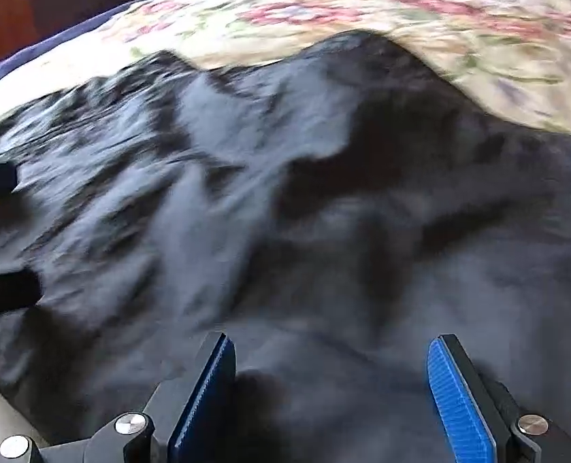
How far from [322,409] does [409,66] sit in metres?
0.25

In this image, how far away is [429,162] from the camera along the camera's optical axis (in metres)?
0.21

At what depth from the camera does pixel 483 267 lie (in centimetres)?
15.0

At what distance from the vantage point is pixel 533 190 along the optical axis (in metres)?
0.20

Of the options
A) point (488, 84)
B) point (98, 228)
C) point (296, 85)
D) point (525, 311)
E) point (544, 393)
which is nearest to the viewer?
point (544, 393)

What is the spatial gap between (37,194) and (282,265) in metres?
0.16

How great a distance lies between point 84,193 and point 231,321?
0.13 metres

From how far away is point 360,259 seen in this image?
157mm

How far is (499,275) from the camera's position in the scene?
0.14 meters

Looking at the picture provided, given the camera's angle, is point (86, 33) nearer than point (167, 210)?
No

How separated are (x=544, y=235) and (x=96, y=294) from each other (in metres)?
0.19

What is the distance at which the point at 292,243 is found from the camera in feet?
0.54

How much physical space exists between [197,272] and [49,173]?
0.493ft

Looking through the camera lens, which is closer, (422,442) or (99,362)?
(422,442)

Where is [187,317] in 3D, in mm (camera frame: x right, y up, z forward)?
(-35, -30, 147)

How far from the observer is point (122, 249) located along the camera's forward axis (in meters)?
0.18

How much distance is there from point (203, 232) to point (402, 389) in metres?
0.10

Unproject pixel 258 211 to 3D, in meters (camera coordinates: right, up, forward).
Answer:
(-0.011, 0.008, 0.177)

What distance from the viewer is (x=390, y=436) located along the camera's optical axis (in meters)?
0.10

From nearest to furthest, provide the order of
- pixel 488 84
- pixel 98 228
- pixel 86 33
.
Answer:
pixel 98 228, pixel 488 84, pixel 86 33

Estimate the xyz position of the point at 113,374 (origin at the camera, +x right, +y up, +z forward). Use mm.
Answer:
(-59, -48, 132)

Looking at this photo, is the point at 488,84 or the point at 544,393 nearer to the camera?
the point at 544,393

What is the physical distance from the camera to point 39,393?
128mm
